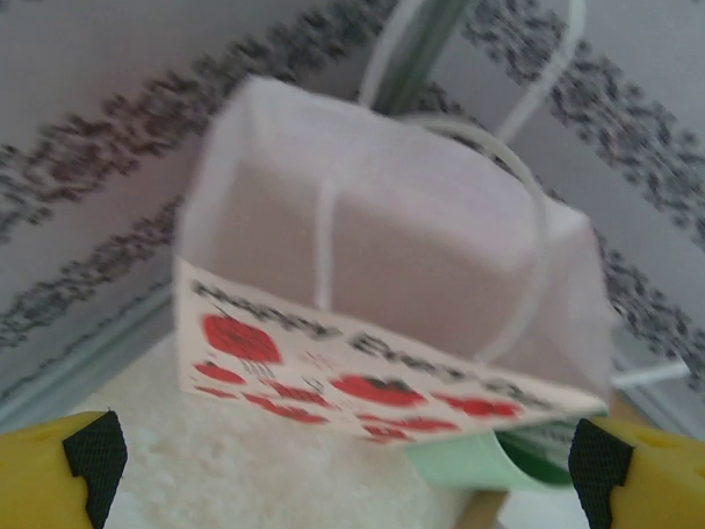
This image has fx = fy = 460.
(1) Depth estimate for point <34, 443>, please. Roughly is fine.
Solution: I'd estimate 7 centimeters.
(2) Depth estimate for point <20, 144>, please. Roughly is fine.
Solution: I'd estimate 22 centimeters.
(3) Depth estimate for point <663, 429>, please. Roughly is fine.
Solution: I'd estimate 56 centimeters.
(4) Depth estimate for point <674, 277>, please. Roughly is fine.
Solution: I'd estimate 47 centimeters.
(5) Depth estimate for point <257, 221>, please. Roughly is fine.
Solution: I'd estimate 21 centimeters.
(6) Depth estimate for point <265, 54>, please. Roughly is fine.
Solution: I'd estimate 31 centimeters.
